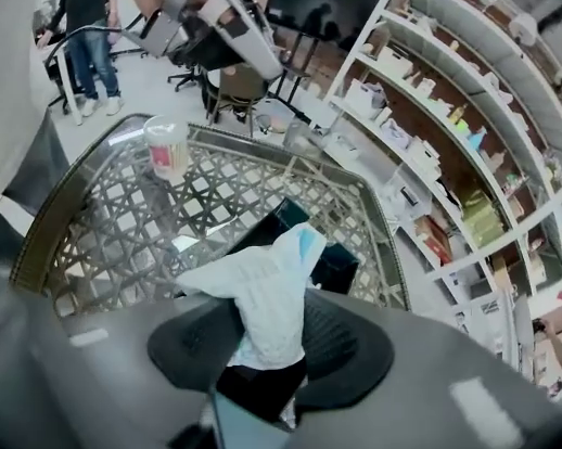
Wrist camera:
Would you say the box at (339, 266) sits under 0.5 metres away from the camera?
yep

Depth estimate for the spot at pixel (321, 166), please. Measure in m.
0.372

